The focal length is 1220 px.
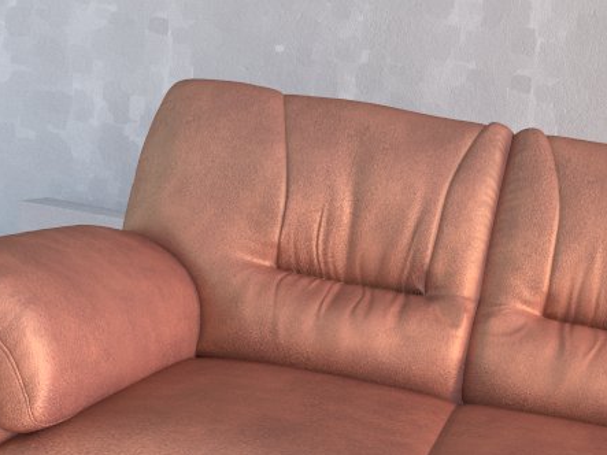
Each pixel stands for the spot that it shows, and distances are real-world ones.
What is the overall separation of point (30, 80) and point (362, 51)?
0.98 metres

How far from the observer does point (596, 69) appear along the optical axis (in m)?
3.24

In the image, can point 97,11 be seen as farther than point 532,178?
Yes

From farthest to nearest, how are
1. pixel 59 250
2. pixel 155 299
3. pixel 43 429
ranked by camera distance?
pixel 155 299, pixel 59 250, pixel 43 429

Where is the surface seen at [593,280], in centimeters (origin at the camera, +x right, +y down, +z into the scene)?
(55, 10, 226)

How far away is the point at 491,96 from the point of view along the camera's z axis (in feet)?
10.9

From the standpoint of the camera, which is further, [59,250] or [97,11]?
[97,11]

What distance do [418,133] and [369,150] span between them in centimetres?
11

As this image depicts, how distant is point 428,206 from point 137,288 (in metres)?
0.58

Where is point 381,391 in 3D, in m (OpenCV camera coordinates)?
(0.14, 0.30, 2.20)

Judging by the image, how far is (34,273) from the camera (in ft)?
6.24

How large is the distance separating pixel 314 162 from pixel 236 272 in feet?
0.86

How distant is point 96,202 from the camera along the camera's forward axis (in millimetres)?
3625

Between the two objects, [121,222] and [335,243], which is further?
[121,222]

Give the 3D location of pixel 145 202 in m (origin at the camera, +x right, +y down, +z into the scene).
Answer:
(-0.31, -0.05, 2.50)

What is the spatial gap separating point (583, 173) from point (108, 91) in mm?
1694

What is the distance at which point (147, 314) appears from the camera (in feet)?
7.09

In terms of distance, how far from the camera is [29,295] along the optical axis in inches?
71.8

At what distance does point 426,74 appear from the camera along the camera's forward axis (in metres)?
3.36

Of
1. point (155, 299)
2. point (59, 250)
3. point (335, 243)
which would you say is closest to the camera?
point (59, 250)

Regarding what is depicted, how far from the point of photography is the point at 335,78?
3.42 m

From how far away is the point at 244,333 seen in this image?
233cm

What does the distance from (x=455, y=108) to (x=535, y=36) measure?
0.98 feet
